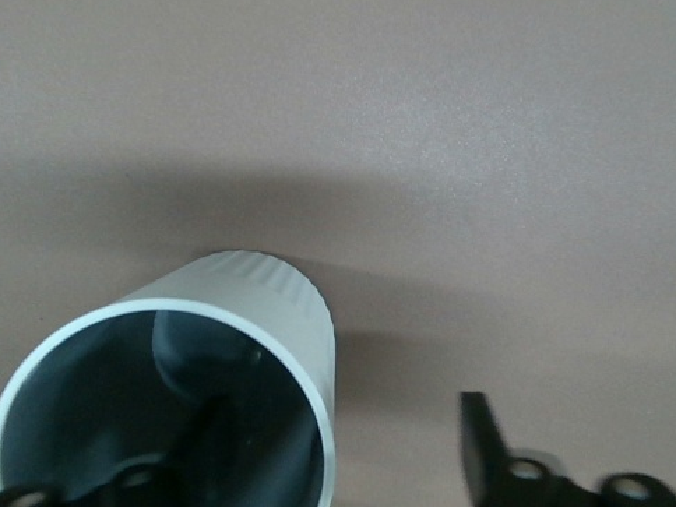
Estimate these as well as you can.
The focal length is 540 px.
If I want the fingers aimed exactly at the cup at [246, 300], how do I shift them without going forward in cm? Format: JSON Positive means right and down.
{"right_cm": -2.8, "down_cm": -3.7}
